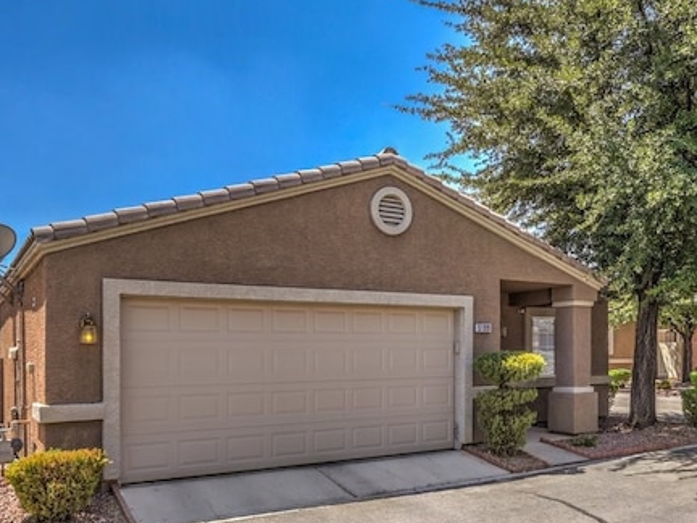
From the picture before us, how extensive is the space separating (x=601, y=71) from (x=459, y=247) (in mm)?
4140

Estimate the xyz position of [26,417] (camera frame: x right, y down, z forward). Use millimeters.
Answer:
(-4431, 2157, 9170)

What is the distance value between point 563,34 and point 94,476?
1079 cm

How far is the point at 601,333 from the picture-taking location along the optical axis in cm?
1310

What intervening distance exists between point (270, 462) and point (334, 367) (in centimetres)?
156

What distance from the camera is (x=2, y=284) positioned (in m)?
9.38

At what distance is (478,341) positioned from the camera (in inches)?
405

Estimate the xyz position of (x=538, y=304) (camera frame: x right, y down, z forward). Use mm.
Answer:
(3697, 833, 12388)

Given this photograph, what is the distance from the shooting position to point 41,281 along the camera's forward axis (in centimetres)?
788

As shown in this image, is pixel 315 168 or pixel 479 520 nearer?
pixel 479 520

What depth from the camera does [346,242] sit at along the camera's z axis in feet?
30.6

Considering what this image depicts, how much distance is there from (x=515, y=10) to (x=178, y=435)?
10050 mm

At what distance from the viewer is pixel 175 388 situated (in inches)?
321

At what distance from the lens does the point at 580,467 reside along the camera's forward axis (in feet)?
30.8

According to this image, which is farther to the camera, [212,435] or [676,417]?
[676,417]

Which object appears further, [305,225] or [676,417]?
[676,417]

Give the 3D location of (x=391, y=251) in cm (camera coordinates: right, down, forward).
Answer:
(65, -15, 966)

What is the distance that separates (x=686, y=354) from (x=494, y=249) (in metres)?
18.1

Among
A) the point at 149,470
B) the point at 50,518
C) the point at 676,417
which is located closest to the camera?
the point at 50,518

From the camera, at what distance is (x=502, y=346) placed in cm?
1277

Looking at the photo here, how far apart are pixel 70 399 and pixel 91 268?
1500 mm

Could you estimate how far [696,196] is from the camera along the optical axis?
384 inches

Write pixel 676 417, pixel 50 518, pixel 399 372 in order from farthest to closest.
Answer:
pixel 676 417, pixel 399 372, pixel 50 518
